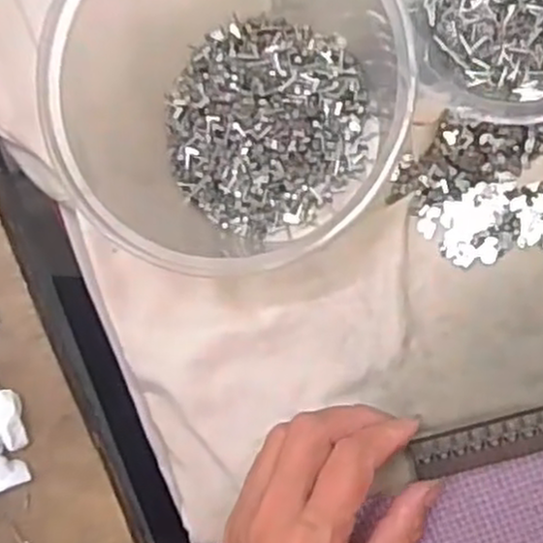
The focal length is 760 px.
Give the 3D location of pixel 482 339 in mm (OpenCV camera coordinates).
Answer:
(97, 31, 340)

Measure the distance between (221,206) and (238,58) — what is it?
0.219 ft

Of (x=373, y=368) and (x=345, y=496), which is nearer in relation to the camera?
(x=345, y=496)

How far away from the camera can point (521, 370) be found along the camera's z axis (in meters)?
0.334

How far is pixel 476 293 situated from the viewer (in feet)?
1.121

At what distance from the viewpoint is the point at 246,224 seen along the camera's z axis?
0.374 meters

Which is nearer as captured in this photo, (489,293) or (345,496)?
(345,496)

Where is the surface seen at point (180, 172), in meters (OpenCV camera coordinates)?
(-0.041, -0.045, 0.378)

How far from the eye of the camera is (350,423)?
311 millimetres

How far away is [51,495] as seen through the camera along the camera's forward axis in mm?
361

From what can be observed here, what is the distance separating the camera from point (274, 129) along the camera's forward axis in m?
0.366

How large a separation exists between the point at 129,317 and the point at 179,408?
49 millimetres

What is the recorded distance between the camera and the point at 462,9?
13.65 inches

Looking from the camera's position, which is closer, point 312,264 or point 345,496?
point 345,496

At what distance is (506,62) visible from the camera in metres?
0.337

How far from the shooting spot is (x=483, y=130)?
13.55 inches

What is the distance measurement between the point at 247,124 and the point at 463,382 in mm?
154

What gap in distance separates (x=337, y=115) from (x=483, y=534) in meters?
0.208

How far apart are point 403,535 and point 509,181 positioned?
16.2 cm

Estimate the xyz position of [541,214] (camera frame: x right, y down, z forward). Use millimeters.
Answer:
(120, -25, 333)

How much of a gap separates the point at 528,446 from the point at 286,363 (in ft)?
0.390
